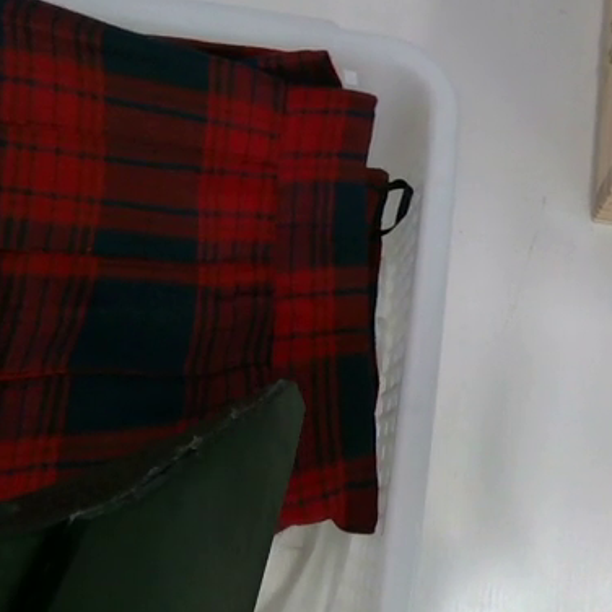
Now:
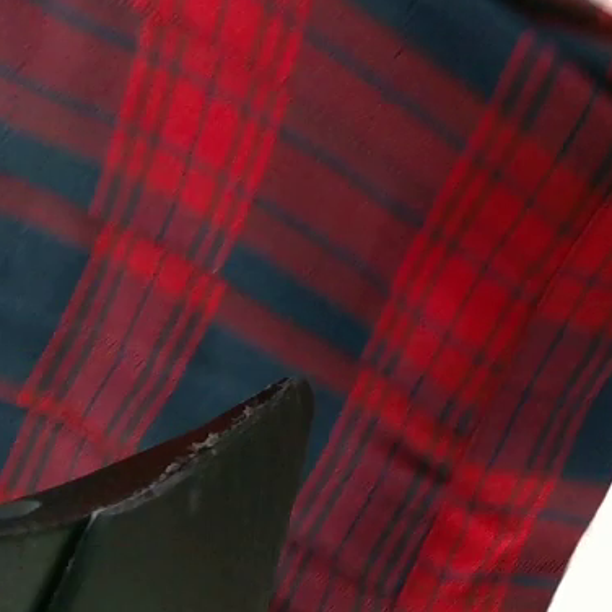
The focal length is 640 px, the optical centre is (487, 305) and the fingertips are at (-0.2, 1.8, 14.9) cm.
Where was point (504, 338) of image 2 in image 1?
[267, 204]
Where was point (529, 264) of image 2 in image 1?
[263, 161]
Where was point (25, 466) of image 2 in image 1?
out of view
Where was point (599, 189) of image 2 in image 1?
[279, 112]
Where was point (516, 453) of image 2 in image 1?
[303, 261]
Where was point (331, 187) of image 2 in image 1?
[144, 176]
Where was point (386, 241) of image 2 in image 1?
[185, 189]
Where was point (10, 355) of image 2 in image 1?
out of view
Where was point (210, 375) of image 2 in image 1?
[102, 308]
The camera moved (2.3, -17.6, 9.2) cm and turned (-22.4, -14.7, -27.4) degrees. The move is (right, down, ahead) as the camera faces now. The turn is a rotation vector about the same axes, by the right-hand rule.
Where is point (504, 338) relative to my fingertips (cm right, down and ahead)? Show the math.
Same point in image 1: (267, 204)
Lens distortion: small
With the camera's turn undone = (267, 204) rotated by (22.4, 14.7, 27.4) degrees = (556, -133)
Disparity in y = -133 - 338 = -471 px
Pixels from centre = -133 - 305 = -438 px
Depth = (focal length × move down - pixels from centre × move ahead) / disparity = (640 × (-17.6) - (-438) × 9.2) / (-471) = (-11264 - (-4029.6)) / (-471) = -7234.4 / (-471) = 15.4 cm
Right of the camera = (x - centre x) × depth / focal length = (504 - 487) × 15.4 / 640 = 0.4 cm
Down from the camera = (y - centre y) × depth / focal length = (338 - 305) × 15.4 / 640 = 0.8 cm
Offset = (right, down, depth) - fingertips = (0.4, 0.8, 15.4) - (-0.2, 1.8, 14.9) = (0.6, -1.0, 0.5) cm
Would closing now pinch that exact spot? maybe
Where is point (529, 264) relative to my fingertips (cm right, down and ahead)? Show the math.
Same point in image 1: (263, 161)
Lens distortion: small
With the camera's turn undone = (263, 161) rotated by (22.4, 14.7, 27.4) degrees = (575, -190)
Disparity in y = -190 - 264 = -454 px
Pixels from centre = -190 - 305 = -495 px
Depth = (focal length × move down - pixels from centre × move ahead) / disparity = (640 × (-17.6) - (-495) × 9.2) / (-454) = (-11264 - (-4554)) / (-454) = -6710 / (-454) = 14.8 cm
Right of the camera = (x - centre x) × depth / focal length = (529 - 487) × 14.8 / 640 = 1.0 cm
Down from the camera = (y - centre y) × depth / focal length = (264 - 305) × 14.8 / 640 = -0.9 cm
Offset = (right, down, depth) - fingertips = (1.0, -0.9, 14.8) - (-0.2, 1.8, 14.9) = (1.2, -2.7, -0.1) cm
Would closing now pinch that exact spot? no
